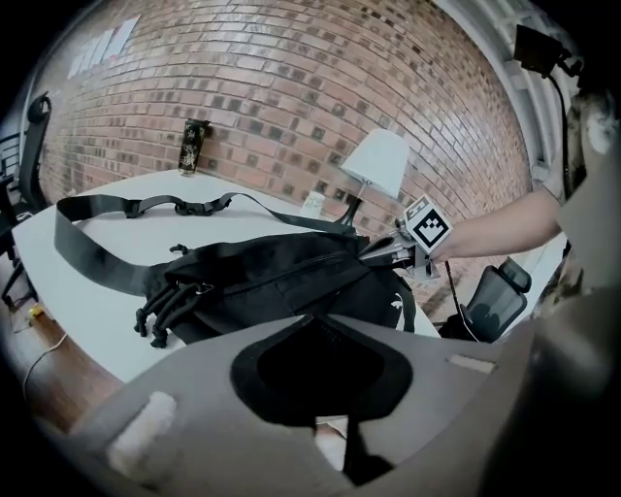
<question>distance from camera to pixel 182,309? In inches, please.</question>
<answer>4.0 inches.</answer>
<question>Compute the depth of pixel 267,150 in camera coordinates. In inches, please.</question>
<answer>19.0 inches.</answer>
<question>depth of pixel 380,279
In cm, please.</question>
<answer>22.9 centimetres.</answer>
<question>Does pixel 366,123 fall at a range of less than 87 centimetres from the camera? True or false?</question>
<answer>True.</answer>
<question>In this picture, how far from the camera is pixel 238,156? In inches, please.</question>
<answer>18.8 inches.</answer>
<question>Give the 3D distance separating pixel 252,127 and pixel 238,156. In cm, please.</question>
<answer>12.3 centimetres.</answer>
